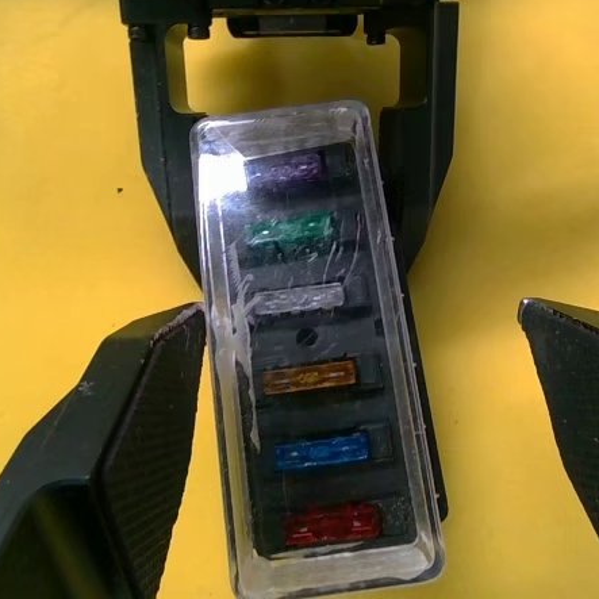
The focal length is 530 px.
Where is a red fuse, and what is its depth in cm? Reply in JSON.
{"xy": [342, 523], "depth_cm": 10.7}
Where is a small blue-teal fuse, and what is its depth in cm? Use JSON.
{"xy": [349, 449], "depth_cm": 10.9}
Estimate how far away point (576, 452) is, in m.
0.084
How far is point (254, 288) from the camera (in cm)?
11.7
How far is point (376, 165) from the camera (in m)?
0.121
